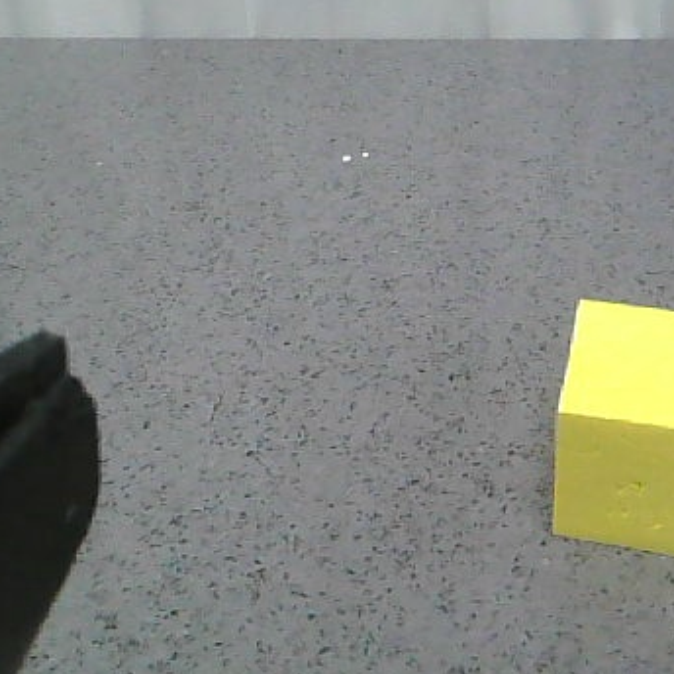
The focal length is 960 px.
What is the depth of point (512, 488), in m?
0.364
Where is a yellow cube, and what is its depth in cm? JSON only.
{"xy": [653, 394], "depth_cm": 31.8}
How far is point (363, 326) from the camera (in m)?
0.447
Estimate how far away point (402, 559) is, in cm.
33.9
